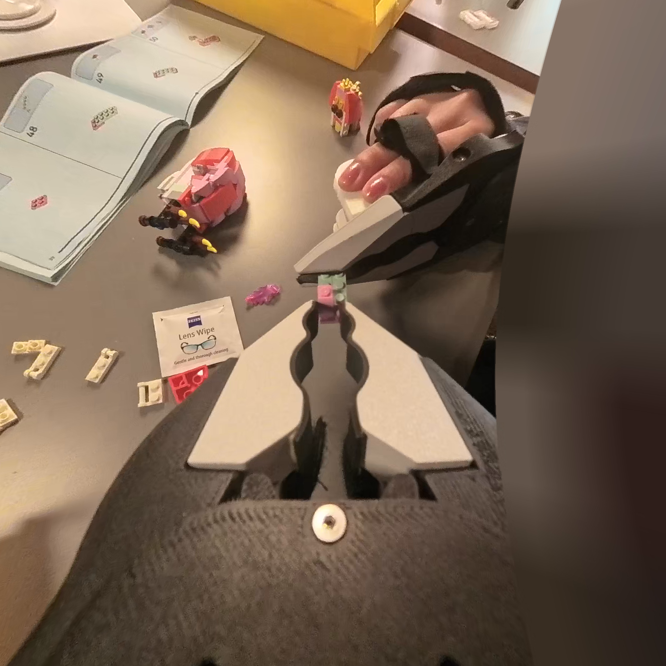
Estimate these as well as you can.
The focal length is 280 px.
(1) Distance from the spot at pixel (116, 231) to the spot at pixel (377, 406)?
Options: 6.2 cm | 26.2 cm | 53.9 cm | 12.8 cm
Solution: 26.2 cm
(2) What's farther from the viewpoint: the spot at pixel (496, 107) or the spot at pixel (377, 406)?
Options: the spot at pixel (377, 406) | the spot at pixel (496, 107)
Solution: the spot at pixel (496, 107)
(3) The spot at pixel (214, 634) — depth?
Options: 2.5 cm | 3.9 cm
Solution: 3.9 cm
(4) Okay, the spot at pixel (69, 11) versus the spot at pixel (85, 265): which one's closer to the camera?
Options: the spot at pixel (69, 11) | the spot at pixel (85, 265)
Solution: the spot at pixel (85, 265)
(5) Which has the larger depth value, the spot at pixel (116, 231) or the spot at pixel (264, 92)?
Options: the spot at pixel (116, 231) | the spot at pixel (264, 92)
Solution: the spot at pixel (264, 92)
